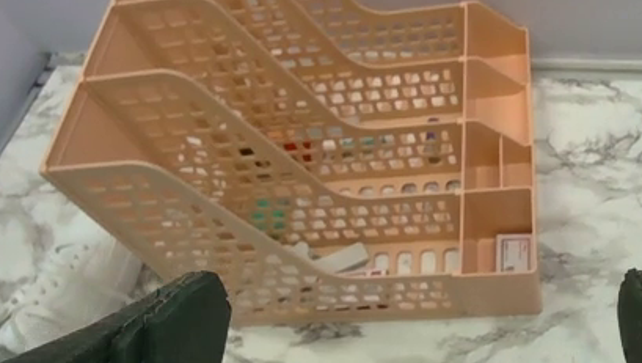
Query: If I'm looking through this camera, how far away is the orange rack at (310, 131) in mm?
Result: 685 mm
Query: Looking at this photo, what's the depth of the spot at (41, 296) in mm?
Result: 668 mm
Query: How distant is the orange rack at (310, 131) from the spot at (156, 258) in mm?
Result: 192 mm
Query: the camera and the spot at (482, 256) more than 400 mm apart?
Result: yes
